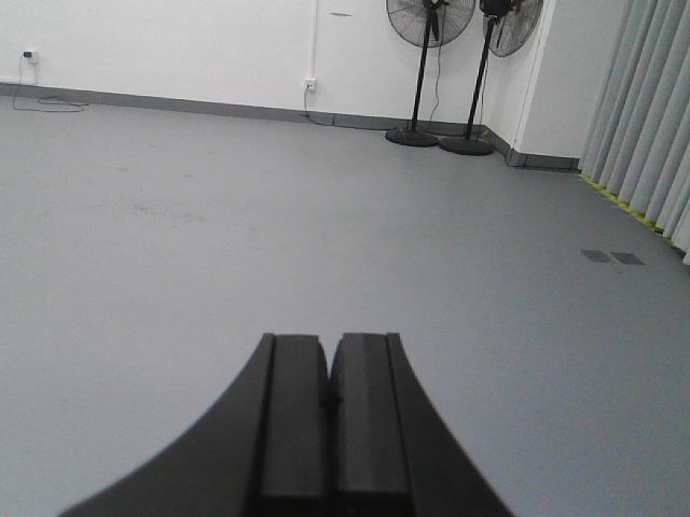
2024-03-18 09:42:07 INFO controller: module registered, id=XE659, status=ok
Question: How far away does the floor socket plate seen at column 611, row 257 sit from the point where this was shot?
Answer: 7.7 feet

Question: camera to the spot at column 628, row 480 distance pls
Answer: 4.0 feet

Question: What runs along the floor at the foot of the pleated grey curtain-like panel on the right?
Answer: A yellow strip with dark markings runs along the floor beneath the panel.

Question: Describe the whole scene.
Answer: A mostly empty room with a smooth grey floor and white walls edged by a grey baseboard. Two black pedestal fans stand near the back corner, and a pleated grey panel hangs on the right. Dark gripper fingers are visible at the bottom of the view.

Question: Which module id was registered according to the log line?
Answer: The registered module id is XE659.

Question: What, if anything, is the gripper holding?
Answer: The gripper is not holding anything.

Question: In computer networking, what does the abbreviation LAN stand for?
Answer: Local area network

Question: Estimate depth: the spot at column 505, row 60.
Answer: 12.4 feet

